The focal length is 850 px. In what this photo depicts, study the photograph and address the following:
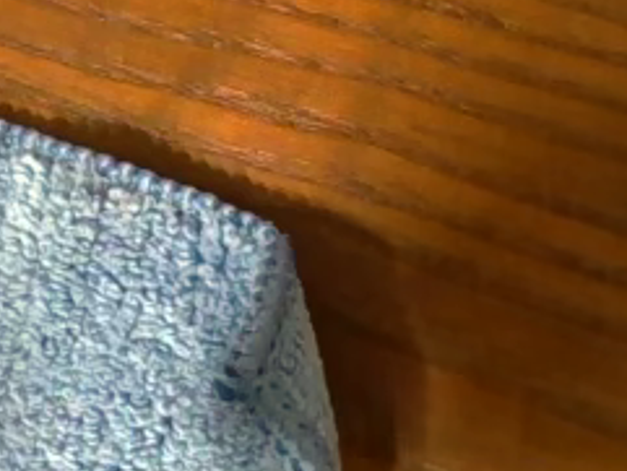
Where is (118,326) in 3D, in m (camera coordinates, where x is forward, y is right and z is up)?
(0.116, -0.027, -0.013)

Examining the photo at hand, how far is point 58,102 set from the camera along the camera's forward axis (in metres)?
0.118

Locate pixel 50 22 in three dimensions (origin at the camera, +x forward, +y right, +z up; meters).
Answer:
(0.117, -0.037, 0.030)

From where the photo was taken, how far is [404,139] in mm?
110

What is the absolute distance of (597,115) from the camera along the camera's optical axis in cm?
10.7

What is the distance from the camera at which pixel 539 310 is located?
110mm

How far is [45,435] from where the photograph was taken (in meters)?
0.119

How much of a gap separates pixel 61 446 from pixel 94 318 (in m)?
0.020

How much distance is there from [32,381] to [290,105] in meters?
0.053

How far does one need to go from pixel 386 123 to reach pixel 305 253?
2.0 cm

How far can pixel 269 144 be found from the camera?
0.113 metres

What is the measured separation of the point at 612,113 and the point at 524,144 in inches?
0.44

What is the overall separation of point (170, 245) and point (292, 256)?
1.7 cm

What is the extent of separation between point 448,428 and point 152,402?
41mm

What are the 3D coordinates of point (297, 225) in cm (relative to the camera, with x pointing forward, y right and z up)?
(11.4, -0.2, 0.1)

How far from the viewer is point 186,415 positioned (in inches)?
4.58

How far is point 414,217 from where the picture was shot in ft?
0.364

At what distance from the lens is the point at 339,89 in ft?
0.365
